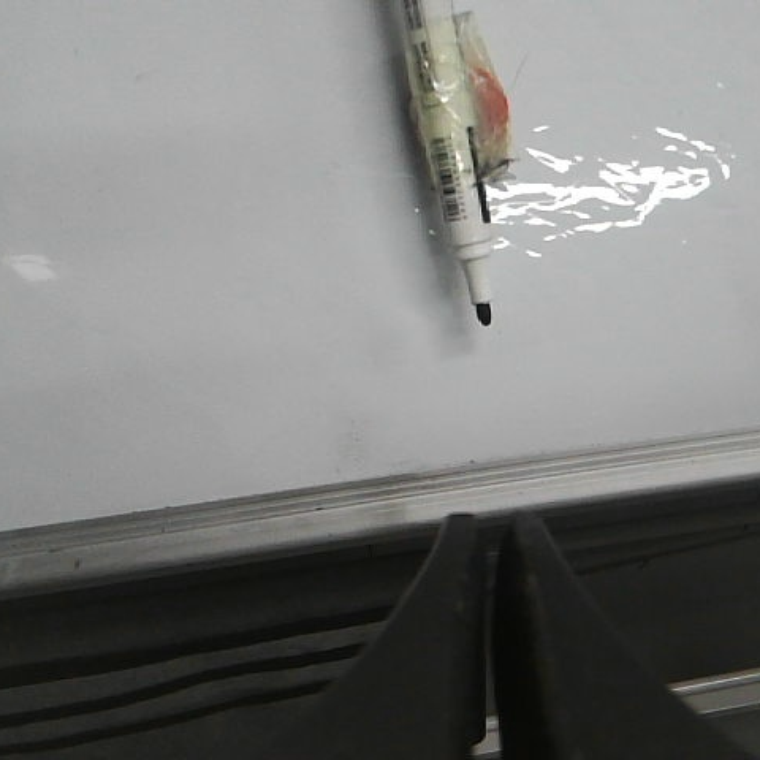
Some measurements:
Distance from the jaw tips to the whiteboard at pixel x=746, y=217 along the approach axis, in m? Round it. Approximately 0.16 meters.
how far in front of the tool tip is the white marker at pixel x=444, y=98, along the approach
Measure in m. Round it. About 0.13 meters, forward only.
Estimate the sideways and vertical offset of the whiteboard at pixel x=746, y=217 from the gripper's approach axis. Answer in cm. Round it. You'd move 9 centimeters right and 2 centimeters up.
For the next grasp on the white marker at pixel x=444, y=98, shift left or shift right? Easy: left.
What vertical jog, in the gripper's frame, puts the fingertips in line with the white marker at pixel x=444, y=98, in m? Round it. Shift 0.06 meters up.
